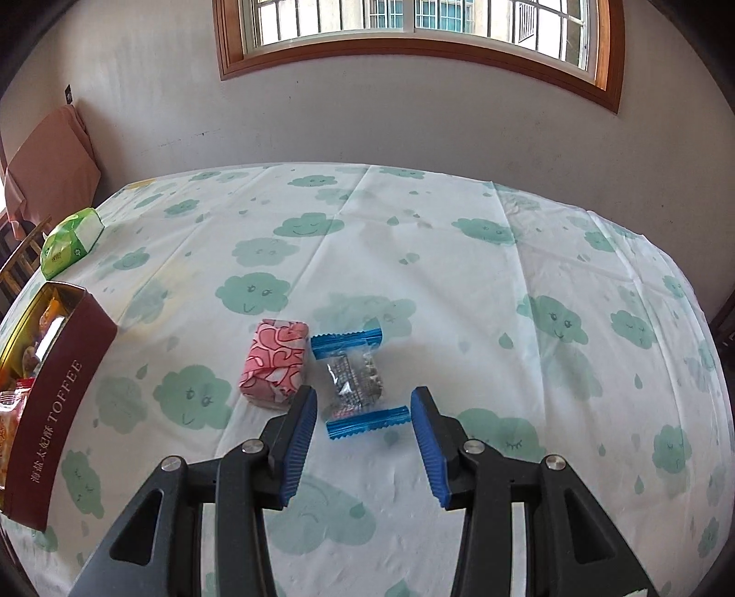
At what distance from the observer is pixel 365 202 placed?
296mm

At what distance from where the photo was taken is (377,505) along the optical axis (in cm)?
11.5

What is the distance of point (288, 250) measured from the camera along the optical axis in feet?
0.80

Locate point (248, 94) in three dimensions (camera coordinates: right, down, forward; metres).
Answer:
(-0.471, -0.923, 0.827)

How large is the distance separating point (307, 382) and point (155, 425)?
0.11 meters

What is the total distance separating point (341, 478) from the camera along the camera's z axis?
12.5 cm

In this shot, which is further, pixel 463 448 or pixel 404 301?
pixel 404 301

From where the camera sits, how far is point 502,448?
12.9 centimetres

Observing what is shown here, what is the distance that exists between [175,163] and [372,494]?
1744 millimetres

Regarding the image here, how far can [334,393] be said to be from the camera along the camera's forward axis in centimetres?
15.6

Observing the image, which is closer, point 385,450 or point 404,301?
point 385,450

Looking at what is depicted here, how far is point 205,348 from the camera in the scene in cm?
17.7

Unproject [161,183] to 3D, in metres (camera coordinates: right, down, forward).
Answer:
(-0.432, -0.289, 0.446)

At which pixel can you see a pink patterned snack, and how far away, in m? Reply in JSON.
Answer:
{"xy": [276, 363], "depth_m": 0.140}

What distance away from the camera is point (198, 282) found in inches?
8.73

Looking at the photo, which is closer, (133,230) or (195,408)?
(195,408)

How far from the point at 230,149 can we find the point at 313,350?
1318 mm

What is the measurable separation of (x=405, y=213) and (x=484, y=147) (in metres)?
0.80
